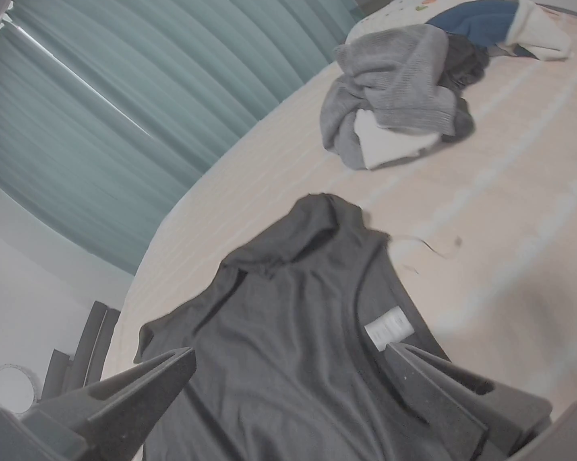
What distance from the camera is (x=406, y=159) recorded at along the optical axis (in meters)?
0.23

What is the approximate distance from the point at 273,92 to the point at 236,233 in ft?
4.00

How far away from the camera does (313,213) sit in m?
0.25

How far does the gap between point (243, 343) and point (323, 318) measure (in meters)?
0.11

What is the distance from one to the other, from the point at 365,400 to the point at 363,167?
0.25m

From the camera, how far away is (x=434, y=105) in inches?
6.49

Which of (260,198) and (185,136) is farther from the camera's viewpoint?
(185,136)

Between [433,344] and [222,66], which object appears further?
[222,66]

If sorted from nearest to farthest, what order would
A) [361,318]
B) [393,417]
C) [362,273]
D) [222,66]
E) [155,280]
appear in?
[393,417], [361,318], [362,273], [155,280], [222,66]

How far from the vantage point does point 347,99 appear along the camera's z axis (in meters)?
0.28

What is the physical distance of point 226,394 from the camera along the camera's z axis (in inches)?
7.40

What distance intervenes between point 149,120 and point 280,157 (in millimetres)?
1301

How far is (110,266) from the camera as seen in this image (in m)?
1.93

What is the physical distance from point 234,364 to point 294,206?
0.21 meters

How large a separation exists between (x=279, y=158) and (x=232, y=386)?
0.46 metres

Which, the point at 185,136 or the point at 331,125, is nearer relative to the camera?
the point at 331,125

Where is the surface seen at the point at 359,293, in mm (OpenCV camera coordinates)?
(62, 54, 170)

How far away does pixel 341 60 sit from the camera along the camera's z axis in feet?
0.87

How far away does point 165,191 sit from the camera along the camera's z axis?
5.063 ft

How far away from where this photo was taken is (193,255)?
0.50 meters

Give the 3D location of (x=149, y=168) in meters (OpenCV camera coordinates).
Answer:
(-1.062, -0.490, 1.398)

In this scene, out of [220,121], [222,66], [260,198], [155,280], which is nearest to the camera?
[260,198]

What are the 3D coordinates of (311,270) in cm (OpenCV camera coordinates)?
(2.4, 4.3, 21.9)
